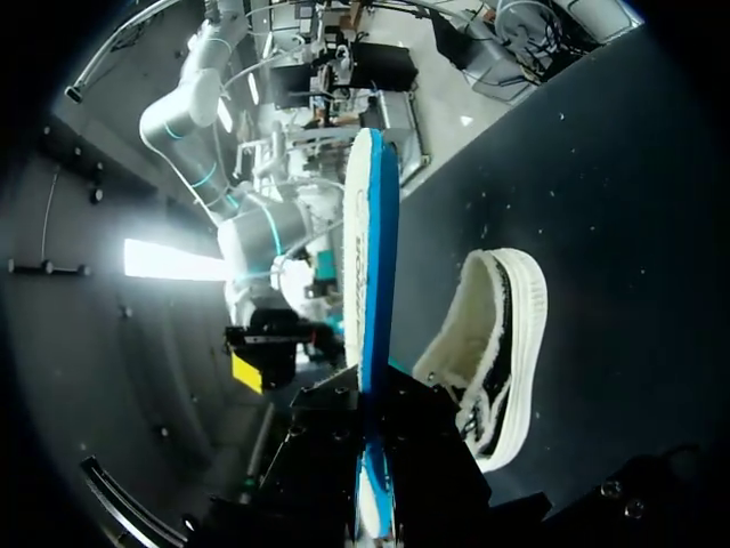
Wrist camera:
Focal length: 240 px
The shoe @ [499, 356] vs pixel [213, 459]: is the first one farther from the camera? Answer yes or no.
No
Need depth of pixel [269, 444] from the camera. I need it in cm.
About 343.9 cm
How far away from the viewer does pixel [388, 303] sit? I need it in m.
About 0.080 m
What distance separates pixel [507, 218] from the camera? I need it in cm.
About 20.0 cm
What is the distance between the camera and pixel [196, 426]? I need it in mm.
About 2250 mm
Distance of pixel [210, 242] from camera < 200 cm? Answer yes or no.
No
